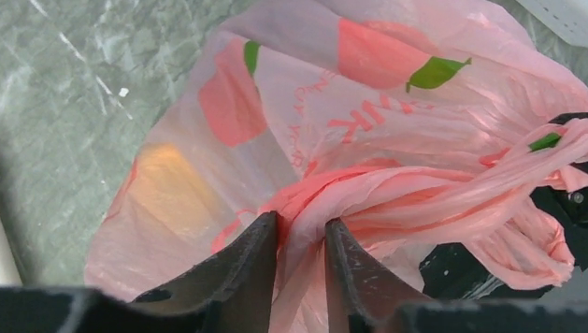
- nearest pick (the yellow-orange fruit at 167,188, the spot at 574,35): The yellow-orange fruit at 167,188
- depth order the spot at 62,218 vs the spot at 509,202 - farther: The spot at 62,218
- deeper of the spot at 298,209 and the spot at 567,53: The spot at 567,53
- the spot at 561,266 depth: 16 cm
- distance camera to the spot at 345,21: 22 cm
